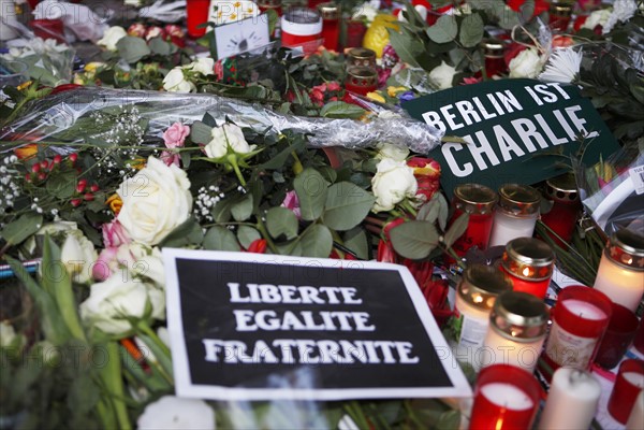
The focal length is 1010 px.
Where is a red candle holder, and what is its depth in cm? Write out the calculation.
Position in the image: (576, 328)
Edges: (546, 376), (593, 288)
Apparent size = √((593 - 546)² + (376 - 288)²) = 100 px
Actual size ≈ 10.4 cm
Depth = focal length · actual size / apparent size = 1010 · 10.4 / 100 = 105.0 cm
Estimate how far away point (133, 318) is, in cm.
101.1
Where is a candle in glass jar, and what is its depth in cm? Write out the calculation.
Position in the image: (477, 304)
Edges: (459, 355), (487, 266)
Apparent size = √((487 - 459)² + (355 - 266)²) = 93 px
Actual size ≈ 9.8 cm
Depth = focal length · actual size / apparent size = 1010 · 9.8 / 93 = 106.4 cm
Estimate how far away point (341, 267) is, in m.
1.134
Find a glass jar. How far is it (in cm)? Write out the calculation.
Position in the image: (562, 208)
Edges: (561, 246), (562, 175)
Apparent size = √((562 - 561)² + (246 - 175)²) = 71 px
Actual size ≈ 9.4 cm
Depth = focal length · actual size / apparent size = 1010 · 9.4 / 71 = 133.7 cm
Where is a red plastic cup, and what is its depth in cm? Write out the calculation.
Position in the image: (617, 337)
Edges: (604, 367), (628, 309)
Apparent size = √((628 - 604)² + (367 - 309)²) = 63 px
Actual size ≈ 6.9 cm
Depth = focal length · actual size / apparent size = 1010 · 6.9 / 63 = 110.6 cm
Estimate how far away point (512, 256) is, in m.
1.105
